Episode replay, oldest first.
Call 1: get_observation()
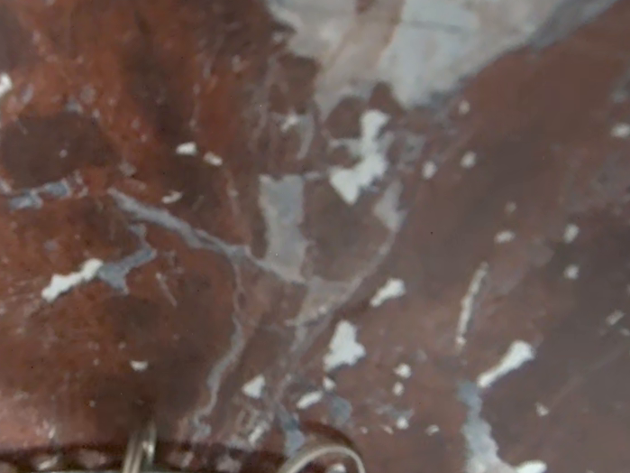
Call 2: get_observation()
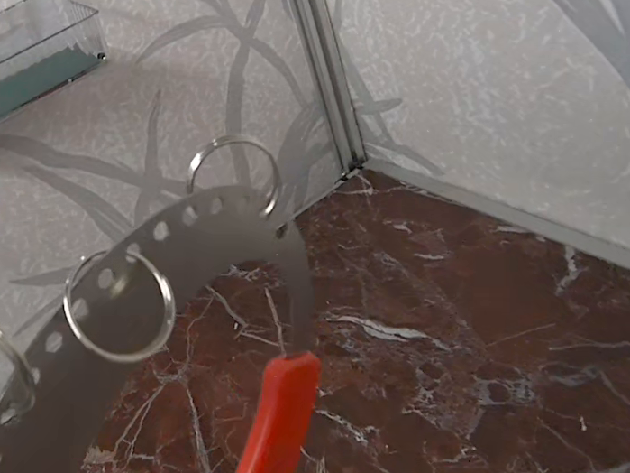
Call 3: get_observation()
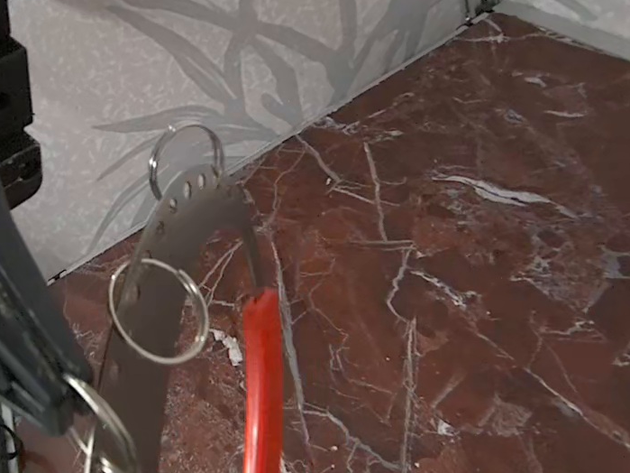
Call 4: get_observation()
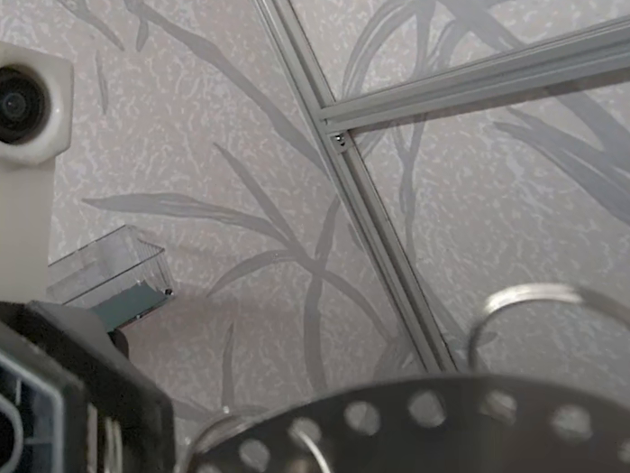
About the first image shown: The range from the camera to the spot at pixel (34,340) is 8.8 centimeters.
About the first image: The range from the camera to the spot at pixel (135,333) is 9.3 centimeters.
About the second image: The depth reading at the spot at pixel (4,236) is 69.2 centimeters.
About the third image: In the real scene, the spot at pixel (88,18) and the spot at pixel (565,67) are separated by 50.8 centimeters, point to point.
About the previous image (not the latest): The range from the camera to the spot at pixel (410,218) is 65.3 centimeters.
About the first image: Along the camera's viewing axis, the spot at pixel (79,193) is 7.7 centimeters out.
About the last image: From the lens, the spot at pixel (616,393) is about 76.5 centimeters away.
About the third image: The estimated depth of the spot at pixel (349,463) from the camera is 51.3 centimeters.
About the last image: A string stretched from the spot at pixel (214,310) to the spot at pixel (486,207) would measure 32.9 centimeters.
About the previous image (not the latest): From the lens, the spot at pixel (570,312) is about 56.0 centimeters away.
